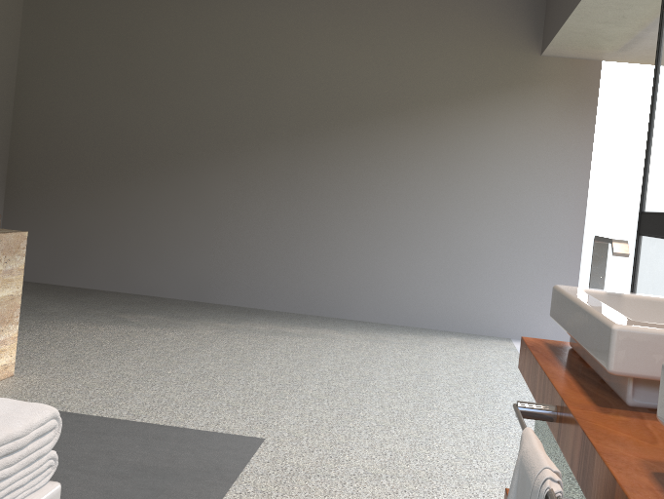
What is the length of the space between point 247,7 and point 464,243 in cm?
268

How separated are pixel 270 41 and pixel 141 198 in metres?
1.72

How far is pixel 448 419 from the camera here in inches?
166

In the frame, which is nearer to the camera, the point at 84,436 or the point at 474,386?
the point at 84,436

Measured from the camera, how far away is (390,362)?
554 cm

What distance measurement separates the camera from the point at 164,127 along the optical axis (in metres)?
7.32

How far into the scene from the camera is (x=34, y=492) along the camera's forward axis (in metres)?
1.41

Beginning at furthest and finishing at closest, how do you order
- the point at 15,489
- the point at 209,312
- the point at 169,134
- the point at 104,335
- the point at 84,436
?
the point at 169,134, the point at 209,312, the point at 104,335, the point at 84,436, the point at 15,489

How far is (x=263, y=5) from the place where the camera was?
717 cm

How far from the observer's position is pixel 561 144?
274 inches

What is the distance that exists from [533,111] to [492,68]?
0.48 m

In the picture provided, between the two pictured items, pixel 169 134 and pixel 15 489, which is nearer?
pixel 15 489

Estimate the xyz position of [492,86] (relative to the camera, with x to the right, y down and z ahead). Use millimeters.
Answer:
(1309, -1332, 6985)

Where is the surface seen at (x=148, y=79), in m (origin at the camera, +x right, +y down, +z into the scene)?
(-1.56, -1.45, 7.32)

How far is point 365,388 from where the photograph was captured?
4.71 meters

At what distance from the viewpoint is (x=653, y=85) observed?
3.35 m

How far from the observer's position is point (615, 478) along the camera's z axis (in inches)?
43.5

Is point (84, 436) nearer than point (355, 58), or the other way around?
point (84, 436)

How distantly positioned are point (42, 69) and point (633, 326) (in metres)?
6.88

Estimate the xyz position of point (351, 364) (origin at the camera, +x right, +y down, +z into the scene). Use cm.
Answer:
(12, 70, 534)

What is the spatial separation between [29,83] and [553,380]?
671 centimetres

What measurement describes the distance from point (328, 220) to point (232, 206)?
2.72 ft

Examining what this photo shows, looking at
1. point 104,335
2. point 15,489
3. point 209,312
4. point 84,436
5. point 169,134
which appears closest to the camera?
point 15,489
